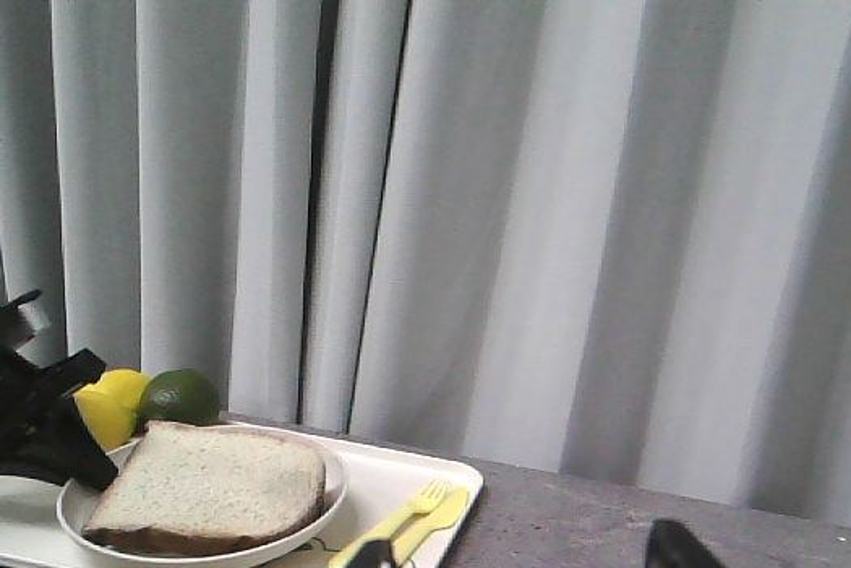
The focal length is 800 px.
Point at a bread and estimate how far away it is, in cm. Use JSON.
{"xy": [196, 490], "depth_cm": 55.8}
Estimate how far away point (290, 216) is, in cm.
75.1
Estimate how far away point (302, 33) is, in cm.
70.9
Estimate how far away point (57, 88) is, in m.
0.76
